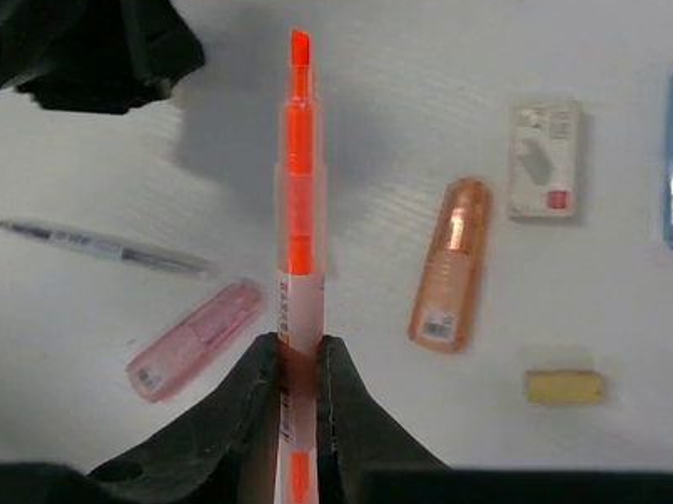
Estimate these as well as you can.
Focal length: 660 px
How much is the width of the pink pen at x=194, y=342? 27 millimetres
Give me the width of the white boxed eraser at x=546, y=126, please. 30 millimetres
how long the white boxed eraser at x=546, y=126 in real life 54 millimetres
